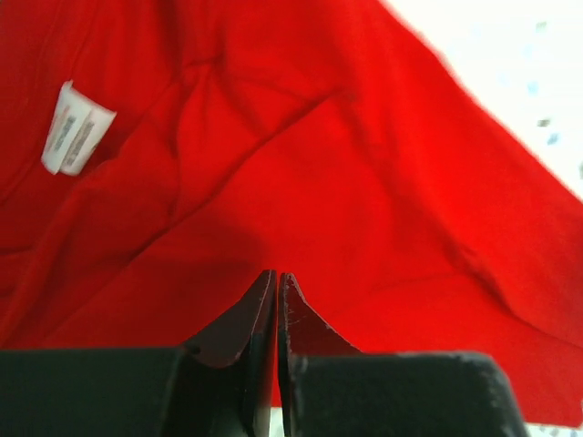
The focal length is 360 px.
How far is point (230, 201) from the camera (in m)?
0.155
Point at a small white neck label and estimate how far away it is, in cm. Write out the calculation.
Pixel: (82, 122)
Edges: (46, 168), (89, 100)
Apparent size = √((89 − 46)² + (168 − 100)²) = 80 px
True size ≈ 2.7 cm
Depth = focal length × true size / apparent size = 360 × 2.7 / 80 = 12.2 cm
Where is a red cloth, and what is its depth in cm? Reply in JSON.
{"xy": [290, 136], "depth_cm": 16.5}
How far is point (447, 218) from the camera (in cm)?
22.3
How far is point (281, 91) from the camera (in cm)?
16.1
